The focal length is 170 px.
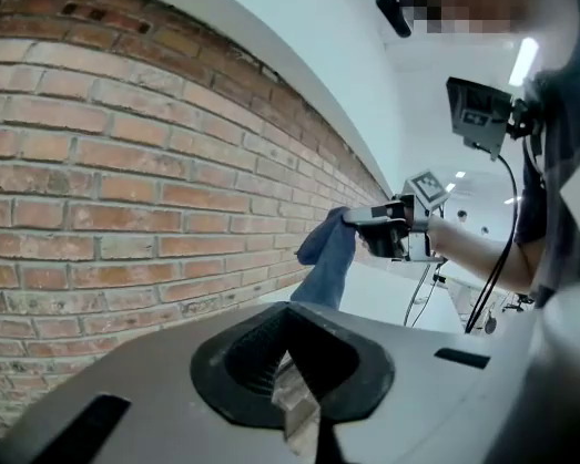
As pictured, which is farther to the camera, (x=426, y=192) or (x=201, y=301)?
(x=201, y=301)

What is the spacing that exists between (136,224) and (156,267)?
105 mm

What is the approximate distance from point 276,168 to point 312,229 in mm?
351

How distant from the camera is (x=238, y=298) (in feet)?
1.689

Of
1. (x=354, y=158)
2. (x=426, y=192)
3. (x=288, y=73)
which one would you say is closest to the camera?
(x=426, y=192)

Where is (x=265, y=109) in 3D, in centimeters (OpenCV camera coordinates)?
(-7.0, -36.6, 42.5)

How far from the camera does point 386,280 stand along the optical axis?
78.3cm

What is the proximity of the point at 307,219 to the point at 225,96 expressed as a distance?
1.766 ft

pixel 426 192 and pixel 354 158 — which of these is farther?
pixel 354 158

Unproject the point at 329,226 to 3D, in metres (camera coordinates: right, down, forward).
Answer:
(0.070, -0.010, 0.293)

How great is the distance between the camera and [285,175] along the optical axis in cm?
55.6

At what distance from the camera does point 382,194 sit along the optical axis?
1909mm

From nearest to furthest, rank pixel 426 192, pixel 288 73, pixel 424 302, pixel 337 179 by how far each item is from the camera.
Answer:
1. pixel 426 192
2. pixel 288 73
3. pixel 424 302
4. pixel 337 179

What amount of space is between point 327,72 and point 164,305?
797 mm

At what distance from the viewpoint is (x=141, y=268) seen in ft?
0.917

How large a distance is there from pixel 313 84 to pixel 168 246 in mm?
594

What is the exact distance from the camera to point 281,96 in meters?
0.453

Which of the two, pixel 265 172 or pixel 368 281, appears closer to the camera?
pixel 265 172

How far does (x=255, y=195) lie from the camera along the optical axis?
0.479 m

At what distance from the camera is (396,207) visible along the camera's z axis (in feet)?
0.828

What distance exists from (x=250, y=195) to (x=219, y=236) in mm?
145

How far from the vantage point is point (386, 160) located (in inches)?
44.81

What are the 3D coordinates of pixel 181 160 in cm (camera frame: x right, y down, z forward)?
(-23.1, -15.3, 30.0)
